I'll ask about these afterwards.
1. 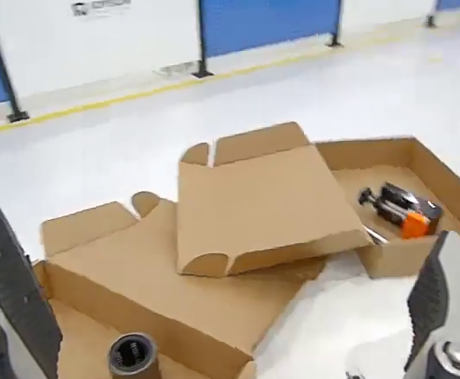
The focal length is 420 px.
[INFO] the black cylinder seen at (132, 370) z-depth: 394 mm.
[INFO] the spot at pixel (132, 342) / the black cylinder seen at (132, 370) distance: 35 mm.
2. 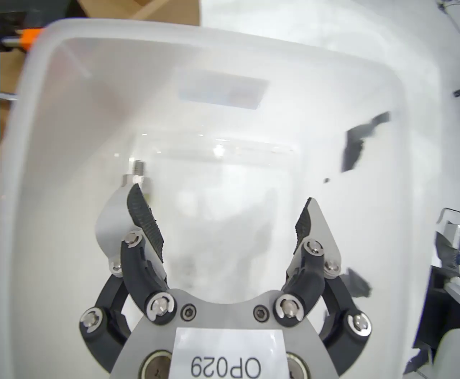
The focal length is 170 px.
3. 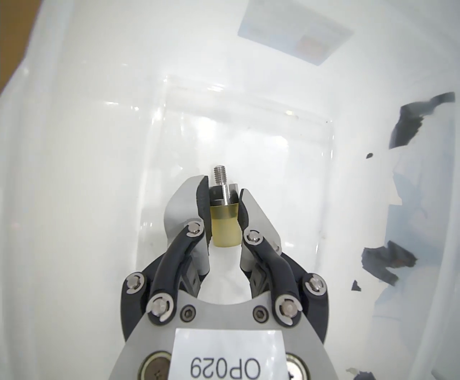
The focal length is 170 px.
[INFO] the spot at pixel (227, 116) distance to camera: 169 mm.
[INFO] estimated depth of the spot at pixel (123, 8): 155 mm.
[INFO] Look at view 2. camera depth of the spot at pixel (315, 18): 198 mm.
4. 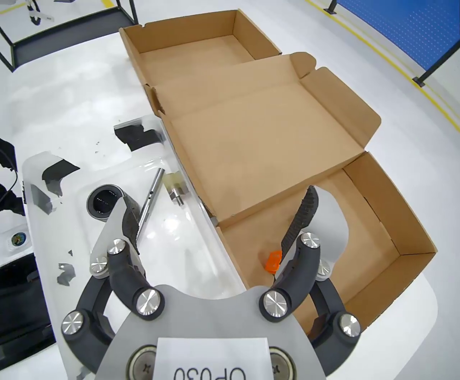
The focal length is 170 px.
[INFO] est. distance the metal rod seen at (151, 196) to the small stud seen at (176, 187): 47 mm.
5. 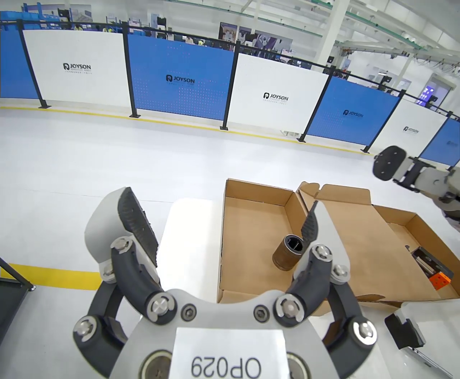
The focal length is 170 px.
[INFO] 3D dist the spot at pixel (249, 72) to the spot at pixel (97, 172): 2231 mm.
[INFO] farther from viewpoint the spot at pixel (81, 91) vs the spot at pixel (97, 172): The spot at pixel (81, 91).
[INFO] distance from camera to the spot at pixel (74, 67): 2069 mm.
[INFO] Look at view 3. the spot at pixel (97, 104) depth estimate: 149 mm.
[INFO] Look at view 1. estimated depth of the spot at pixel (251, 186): 711 mm.
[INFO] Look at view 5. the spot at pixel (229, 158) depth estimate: 2079 mm.
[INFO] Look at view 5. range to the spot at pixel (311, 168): 2268 mm.
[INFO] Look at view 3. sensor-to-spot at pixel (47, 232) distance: 137 mm.
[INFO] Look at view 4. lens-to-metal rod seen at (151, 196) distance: 302 mm.
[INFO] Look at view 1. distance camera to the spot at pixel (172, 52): 3055 mm.
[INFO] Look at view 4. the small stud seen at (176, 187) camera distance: 298 mm.
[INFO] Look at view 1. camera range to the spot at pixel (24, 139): 2356 mm.
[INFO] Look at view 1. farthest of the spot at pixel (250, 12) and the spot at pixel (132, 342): The spot at pixel (250, 12).
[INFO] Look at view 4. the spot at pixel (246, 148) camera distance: 294 mm.
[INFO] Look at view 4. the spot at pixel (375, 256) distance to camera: 302 mm.
